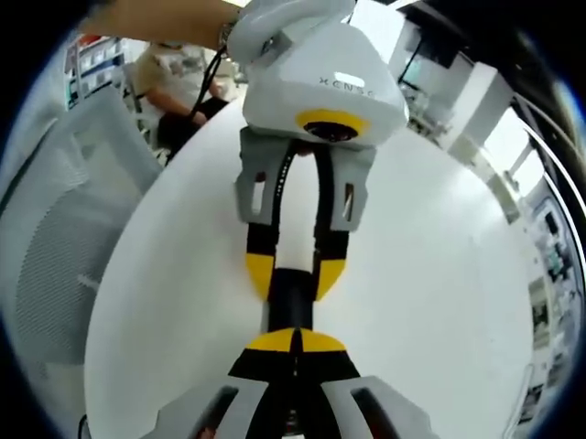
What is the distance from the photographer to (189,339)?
133 millimetres

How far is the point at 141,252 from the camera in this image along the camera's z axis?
0.524 feet

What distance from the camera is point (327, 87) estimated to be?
1.83 inches

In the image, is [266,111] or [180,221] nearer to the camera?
[266,111]

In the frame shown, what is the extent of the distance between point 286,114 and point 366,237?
19.4cm

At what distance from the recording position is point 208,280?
0.543ft

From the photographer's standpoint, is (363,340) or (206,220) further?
(206,220)

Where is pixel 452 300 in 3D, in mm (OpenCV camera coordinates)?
(238, 99, 206)

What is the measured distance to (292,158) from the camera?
0.128m

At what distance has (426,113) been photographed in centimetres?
185.6

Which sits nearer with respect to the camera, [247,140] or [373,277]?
[247,140]

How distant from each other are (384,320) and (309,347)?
136 mm

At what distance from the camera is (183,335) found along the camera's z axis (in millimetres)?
134

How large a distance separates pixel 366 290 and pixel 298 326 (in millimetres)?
89

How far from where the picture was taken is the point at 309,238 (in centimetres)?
21.1

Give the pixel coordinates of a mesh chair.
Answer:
(55,247)

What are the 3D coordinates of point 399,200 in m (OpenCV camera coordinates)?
(0.174, -0.056, 0.284)

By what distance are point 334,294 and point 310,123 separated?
159 millimetres
